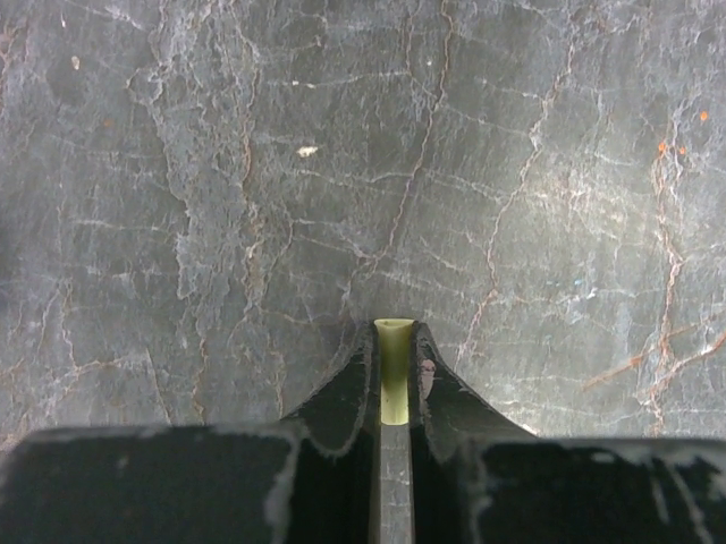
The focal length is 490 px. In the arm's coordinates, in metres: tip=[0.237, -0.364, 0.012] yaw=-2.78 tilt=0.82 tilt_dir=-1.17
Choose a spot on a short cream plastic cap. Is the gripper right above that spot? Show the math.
Short cream plastic cap: pixel (394, 383)
Going straight down, the gripper lands at: (397, 332)
Error right in the picture: about -0.001 m
Error up in the picture: about -0.013 m
Picture right, in the arm's axes = (cos(yaw), sin(yaw)) = (cos(-2.78), sin(-2.78)) = (-0.935, -0.354)
Picture up, in the arm's axes = (-sin(yaw), cos(yaw)) = (0.354, -0.935)
Move = error right * picture right + error up * picture up = -0.001 * (-0.935, -0.354) + (-0.013) * (0.354, -0.935) = (-0.004, 0.013) m
Goal = tip + move = (0.237, -0.364) + (-0.004, 0.013) = (0.233, -0.351) m
Length of the move = sqrt((-0.004)^2 + 0.013^2) = 0.014 m
Lined up (within 0.02 m)? 0.014 < 0.02, so yes
